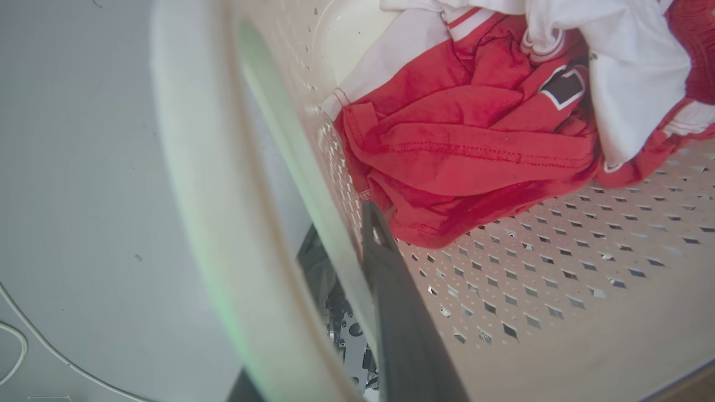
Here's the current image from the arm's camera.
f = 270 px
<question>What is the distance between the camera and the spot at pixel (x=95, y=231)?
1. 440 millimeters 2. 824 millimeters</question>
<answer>1</answer>
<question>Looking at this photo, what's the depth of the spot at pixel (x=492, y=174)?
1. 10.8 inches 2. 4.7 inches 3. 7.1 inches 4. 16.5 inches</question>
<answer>3</answer>
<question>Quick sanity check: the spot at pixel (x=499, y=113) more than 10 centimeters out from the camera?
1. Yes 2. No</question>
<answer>1</answer>
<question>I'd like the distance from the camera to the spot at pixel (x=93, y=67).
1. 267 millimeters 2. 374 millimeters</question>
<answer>2</answer>
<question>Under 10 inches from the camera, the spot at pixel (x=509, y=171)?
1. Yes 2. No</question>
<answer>1</answer>
